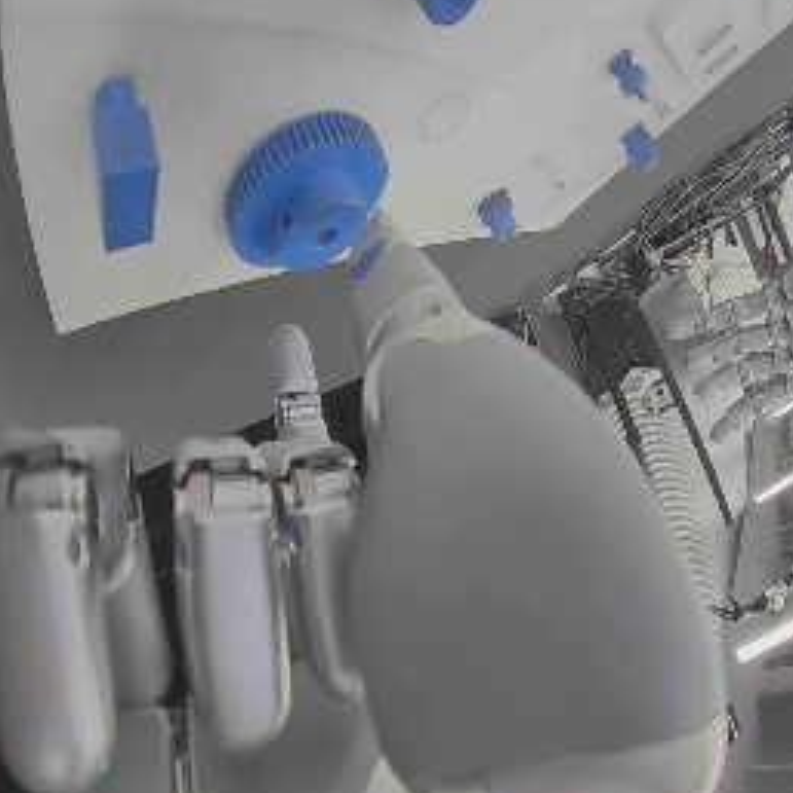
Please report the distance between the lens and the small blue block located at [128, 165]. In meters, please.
Around 0.067 m

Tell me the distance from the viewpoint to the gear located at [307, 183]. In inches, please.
Around 4.9 in

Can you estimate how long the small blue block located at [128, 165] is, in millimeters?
Around 32 mm

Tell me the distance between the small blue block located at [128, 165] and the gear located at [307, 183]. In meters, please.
Around 0.065 m

